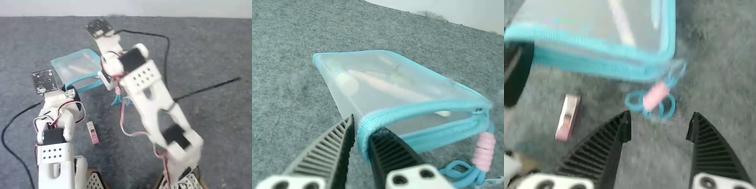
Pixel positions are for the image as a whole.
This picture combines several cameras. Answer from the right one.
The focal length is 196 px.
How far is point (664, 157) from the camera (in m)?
0.268
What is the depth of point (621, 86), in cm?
26.1
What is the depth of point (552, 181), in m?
0.071
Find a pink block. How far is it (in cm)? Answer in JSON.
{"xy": [566, 118], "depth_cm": 25.0}
